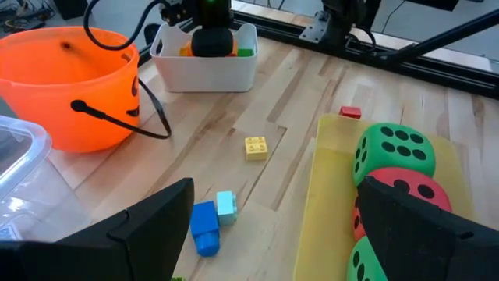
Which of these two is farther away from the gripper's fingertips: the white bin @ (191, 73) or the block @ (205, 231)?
white bin
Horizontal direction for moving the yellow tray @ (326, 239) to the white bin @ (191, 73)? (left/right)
left
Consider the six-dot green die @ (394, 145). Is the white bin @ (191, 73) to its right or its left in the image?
left
